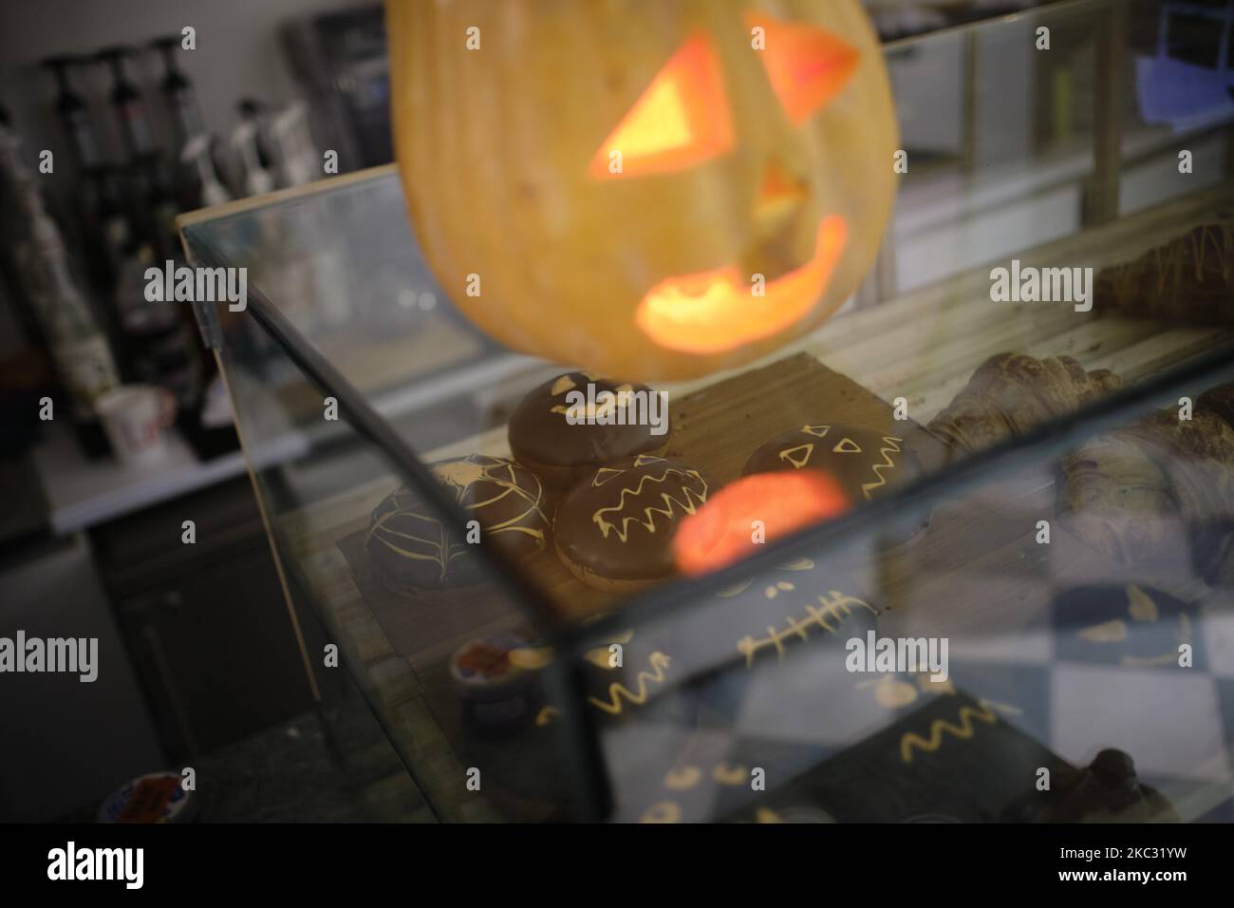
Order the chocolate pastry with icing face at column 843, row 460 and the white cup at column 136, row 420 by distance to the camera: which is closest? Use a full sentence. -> Between the white cup at column 136, row 420 and the chocolate pastry with icing face at column 843, row 460, the nearer to the camera turns out to be the chocolate pastry with icing face.
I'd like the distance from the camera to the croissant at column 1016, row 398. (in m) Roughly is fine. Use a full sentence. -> Relative to the camera, the croissant at column 1016, row 398 sits at a depth of 1.01 m.
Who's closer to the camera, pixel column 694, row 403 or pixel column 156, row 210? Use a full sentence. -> Of pixel column 694, row 403 and pixel column 156, row 210, the lower depth value goes to pixel column 694, row 403.
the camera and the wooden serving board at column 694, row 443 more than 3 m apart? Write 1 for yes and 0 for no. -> 0
